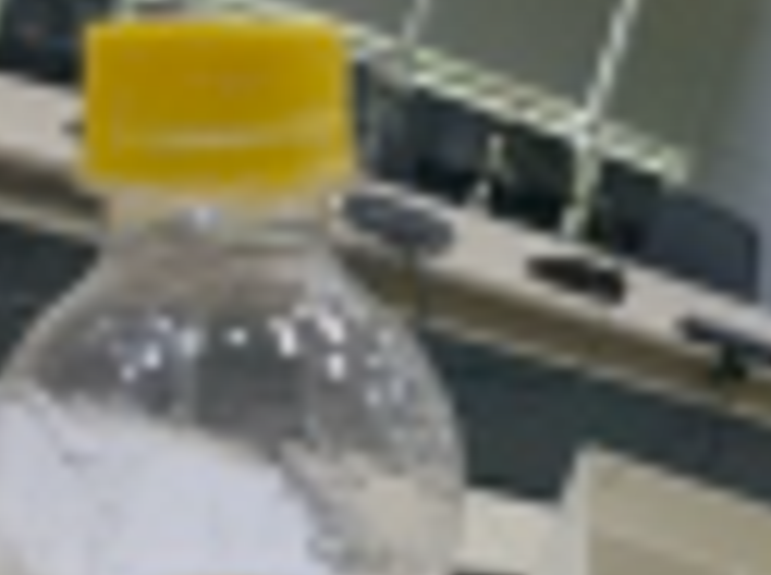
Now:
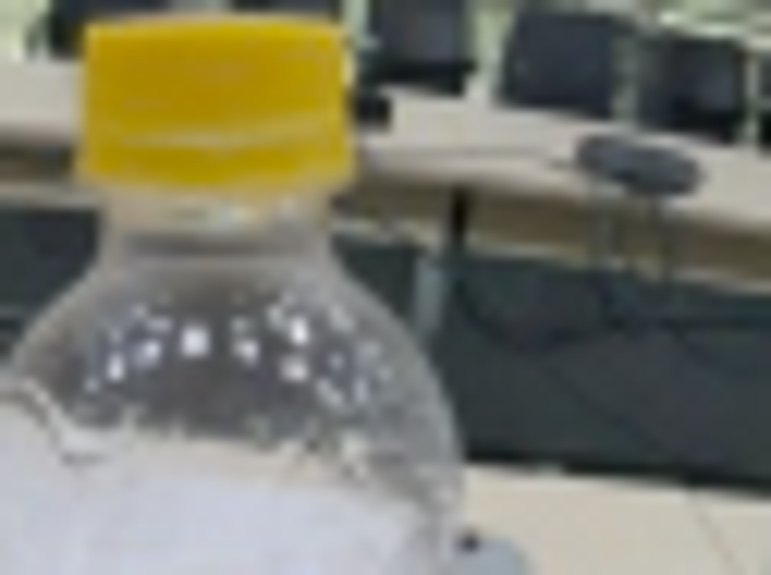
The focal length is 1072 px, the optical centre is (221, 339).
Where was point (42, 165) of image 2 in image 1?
out of view
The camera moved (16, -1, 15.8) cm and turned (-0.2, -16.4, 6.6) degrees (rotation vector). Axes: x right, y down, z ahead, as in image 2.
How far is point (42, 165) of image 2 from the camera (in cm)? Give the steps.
Match in image 1: out of view, so can't triangulate
Estimated depth ≈ 158.1 cm
